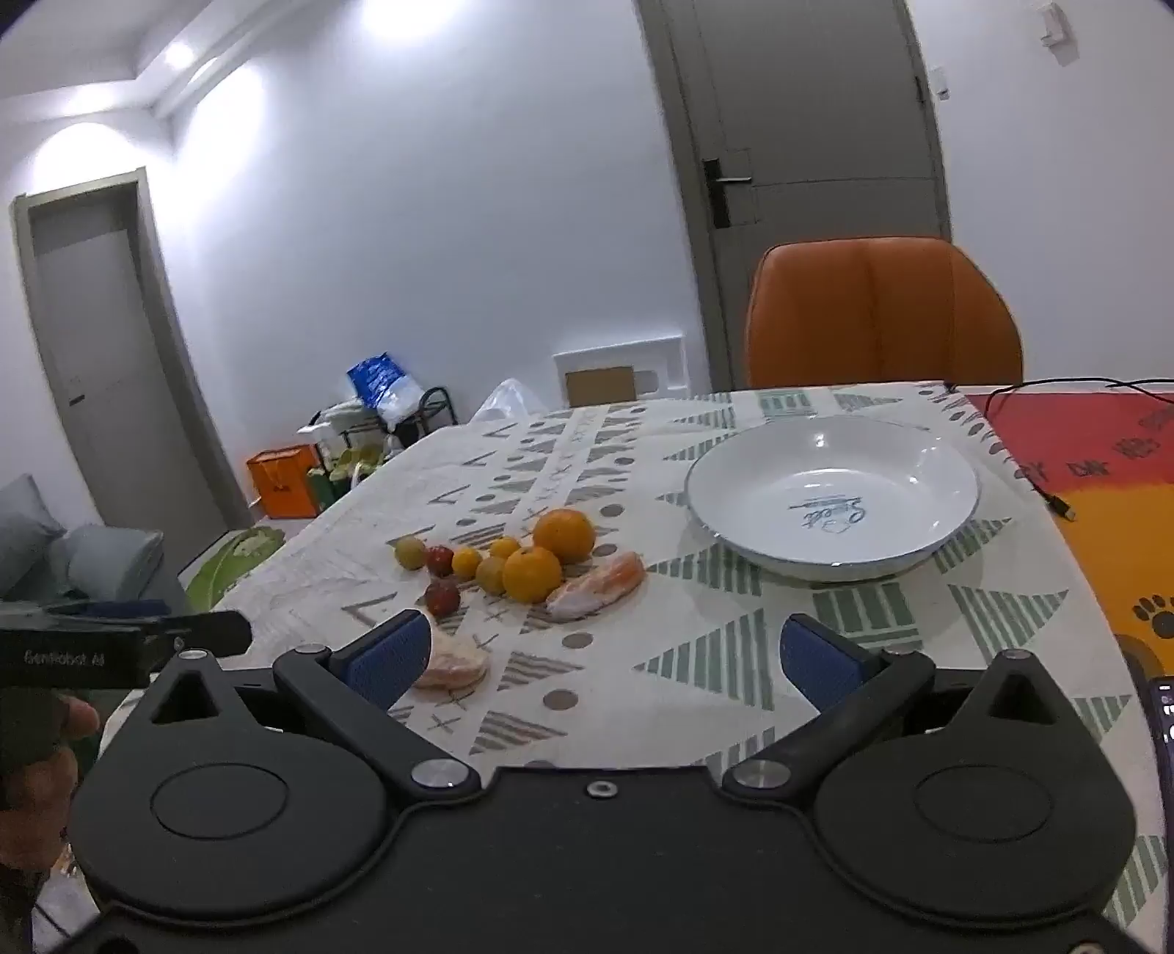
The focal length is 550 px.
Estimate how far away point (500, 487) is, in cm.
51.8
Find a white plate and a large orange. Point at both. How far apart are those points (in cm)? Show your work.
White plate: at (841, 498), depth: about 37.6 cm
Large orange: at (564, 531), depth: about 36.9 cm
Difference across the image: about 20.2 cm
Depth difference = 37.6 - 36.9 = 0.7 cm
Straight-line distance = sqrt(difference across the image^2 + depth difference^2) = sqrt(20.2^2 + 0.7^2) = 20.2 cm
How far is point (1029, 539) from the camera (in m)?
0.274
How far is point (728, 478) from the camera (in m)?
0.401
